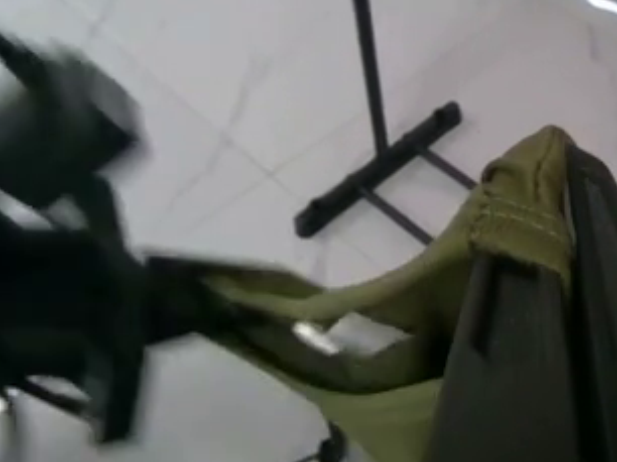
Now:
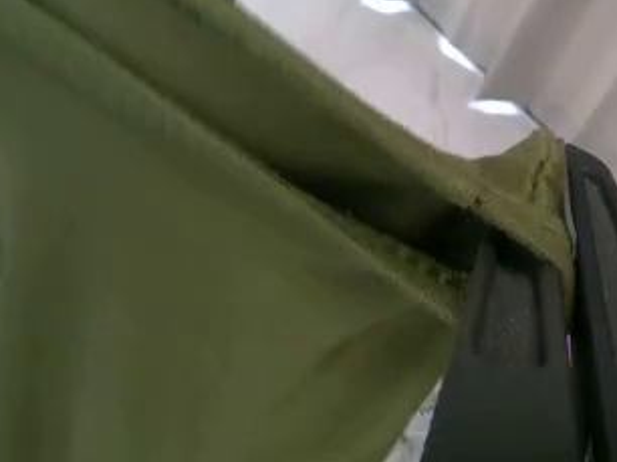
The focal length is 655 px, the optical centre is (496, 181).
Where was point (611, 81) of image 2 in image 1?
out of view
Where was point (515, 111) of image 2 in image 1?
out of view
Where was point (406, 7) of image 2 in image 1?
out of view
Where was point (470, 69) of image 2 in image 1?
out of view
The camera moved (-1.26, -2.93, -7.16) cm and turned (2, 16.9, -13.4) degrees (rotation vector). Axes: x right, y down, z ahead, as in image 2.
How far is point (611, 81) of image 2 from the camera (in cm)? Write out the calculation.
Same point in image 1: out of view, so can't triangulate
Depth by eye ≈ 145.7 cm
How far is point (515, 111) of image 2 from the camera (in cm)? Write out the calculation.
Same point in image 1: out of view, so can't triangulate
Depth by eye ≈ 167.9 cm
